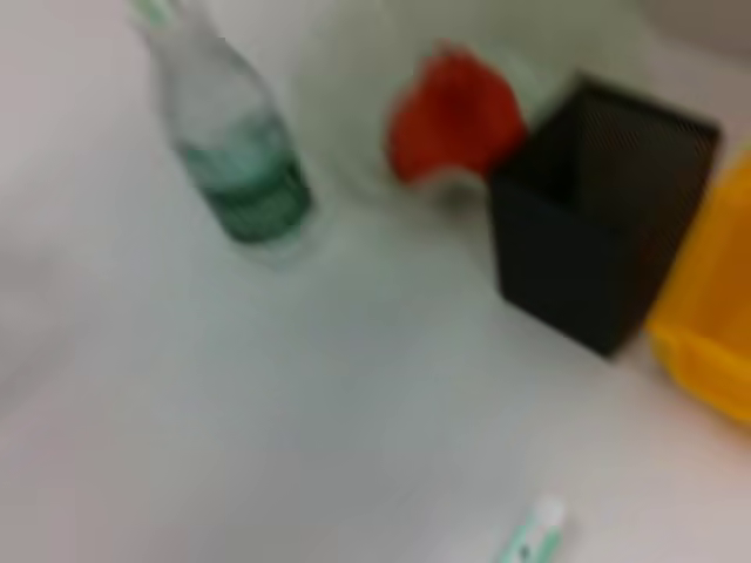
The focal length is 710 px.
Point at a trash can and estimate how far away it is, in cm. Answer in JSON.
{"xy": [595, 202], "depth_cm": 38.2}
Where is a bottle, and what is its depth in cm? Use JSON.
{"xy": [228, 134], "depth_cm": 36.4}
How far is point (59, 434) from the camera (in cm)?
41.9
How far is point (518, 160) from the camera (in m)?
0.330
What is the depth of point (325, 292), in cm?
43.6
